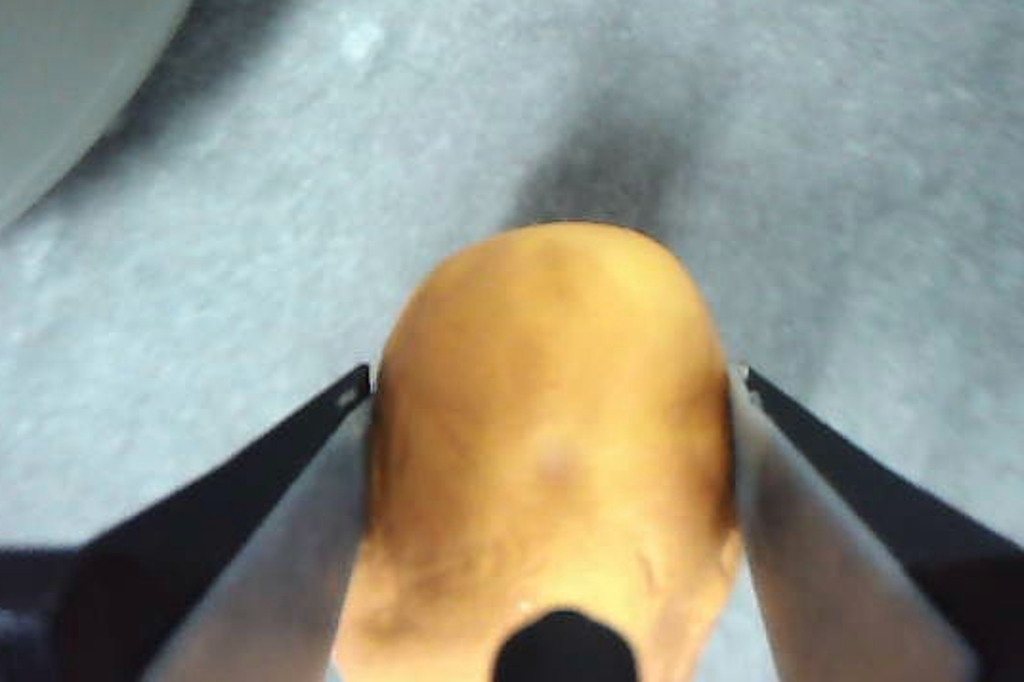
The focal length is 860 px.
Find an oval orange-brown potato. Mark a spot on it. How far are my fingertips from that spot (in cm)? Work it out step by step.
Where the fingertips would meet: at (551, 389), depth ≈ 13.4 cm
Oval orange-brown potato: at (551, 430), depth ≈ 10.7 cm
Ahead = object depth − fingertip depth = 10.7 − 13.4 = -2.7 cm
Right of the fingertips ≈ 0.0 cm
Down from the fingertips ≈ 0.0 cm
Distance = √(ahead² + right² + down²) = √((-2.7)² + 0.0² + 0.0²) = 2.7 cm
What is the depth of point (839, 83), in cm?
16.3
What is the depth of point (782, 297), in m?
0.167
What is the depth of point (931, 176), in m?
0.162
